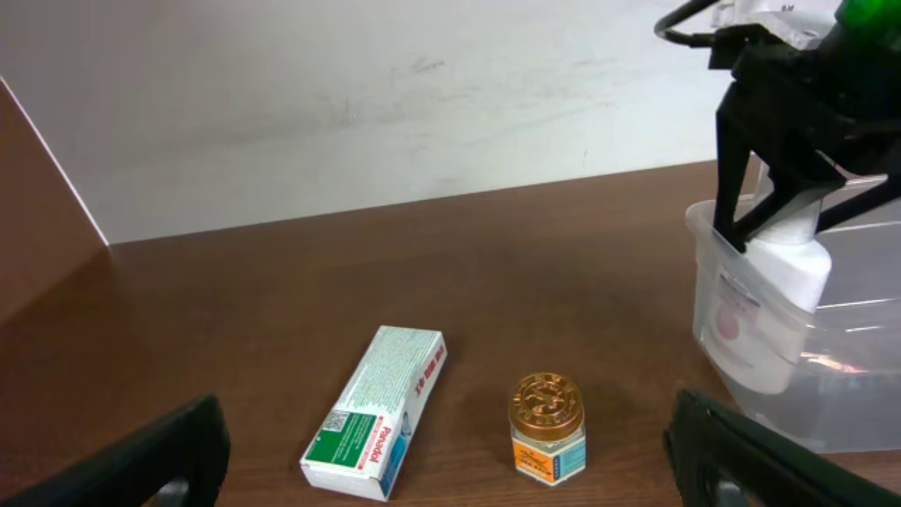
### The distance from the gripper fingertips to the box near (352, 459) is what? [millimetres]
About 183 millimetres straight-line.

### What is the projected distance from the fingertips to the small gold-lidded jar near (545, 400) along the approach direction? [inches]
Roughly 4.4 inches ahead of the tips.

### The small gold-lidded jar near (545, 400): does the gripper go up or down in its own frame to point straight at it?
The gripper should go down.

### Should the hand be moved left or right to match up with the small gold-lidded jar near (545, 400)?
The answer is right.

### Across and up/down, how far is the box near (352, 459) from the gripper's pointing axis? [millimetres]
The gripper should go 55 millimetres left and 140 millimetres down.

